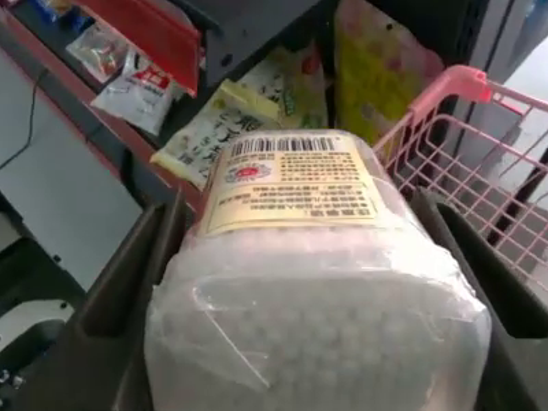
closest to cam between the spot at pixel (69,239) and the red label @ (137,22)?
red label @ (137,22)

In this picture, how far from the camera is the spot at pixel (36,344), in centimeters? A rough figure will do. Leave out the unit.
45

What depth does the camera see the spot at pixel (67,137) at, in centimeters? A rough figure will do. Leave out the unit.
140

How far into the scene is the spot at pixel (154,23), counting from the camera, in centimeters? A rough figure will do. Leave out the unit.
26

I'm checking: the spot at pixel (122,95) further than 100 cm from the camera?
No

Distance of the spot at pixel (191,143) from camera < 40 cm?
No

